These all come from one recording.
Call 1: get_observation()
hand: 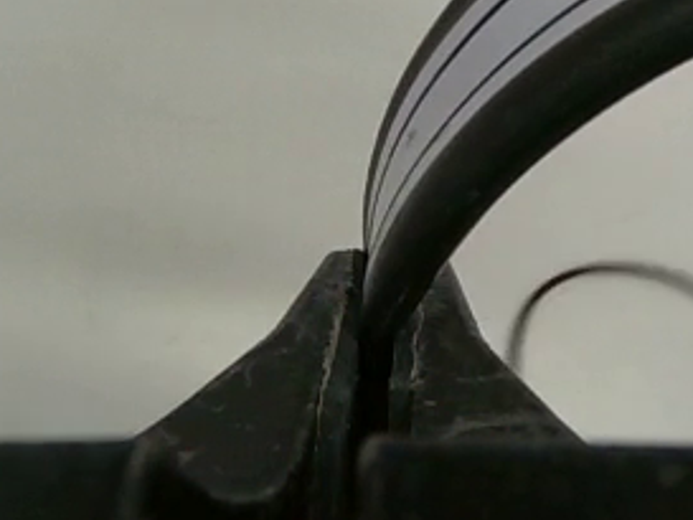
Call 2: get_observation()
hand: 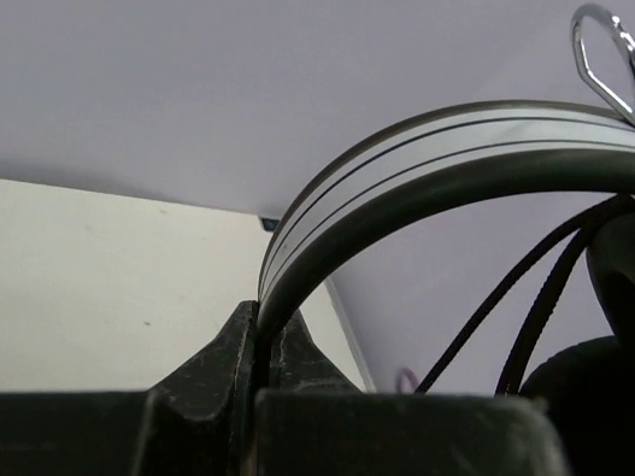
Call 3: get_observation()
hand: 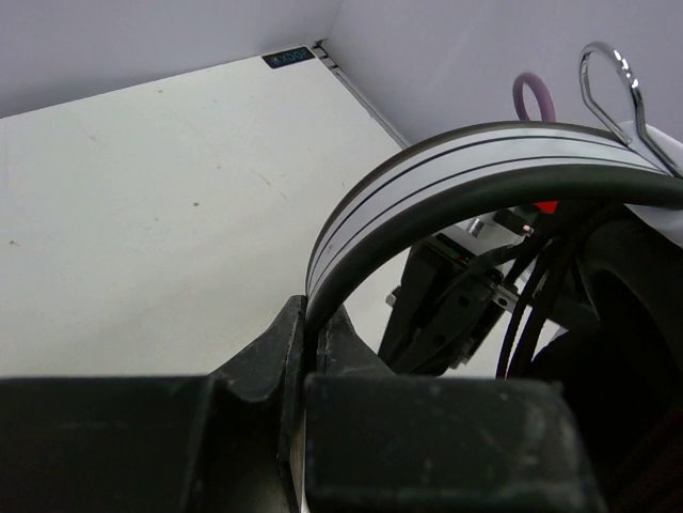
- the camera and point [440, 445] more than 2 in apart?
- No
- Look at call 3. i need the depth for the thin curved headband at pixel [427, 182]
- Roughly 3.8 in
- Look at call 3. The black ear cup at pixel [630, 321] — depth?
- Roughly 5.5 in
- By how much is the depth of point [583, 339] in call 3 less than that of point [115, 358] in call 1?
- 12.1 in
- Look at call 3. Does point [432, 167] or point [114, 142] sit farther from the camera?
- Point [114, 142]
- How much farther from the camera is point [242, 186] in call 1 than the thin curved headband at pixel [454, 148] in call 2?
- 16.3 in
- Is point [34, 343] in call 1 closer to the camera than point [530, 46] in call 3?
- Yes
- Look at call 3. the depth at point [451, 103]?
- Roughly 28.9 in
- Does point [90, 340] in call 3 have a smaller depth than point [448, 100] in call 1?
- No
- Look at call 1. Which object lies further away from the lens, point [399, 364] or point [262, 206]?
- Point [262, 206]
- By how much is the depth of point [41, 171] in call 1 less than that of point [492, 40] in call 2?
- 9.6 in
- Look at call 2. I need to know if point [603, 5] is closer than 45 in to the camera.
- Yes
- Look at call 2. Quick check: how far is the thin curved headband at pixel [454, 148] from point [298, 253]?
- Roughly 1.5 in
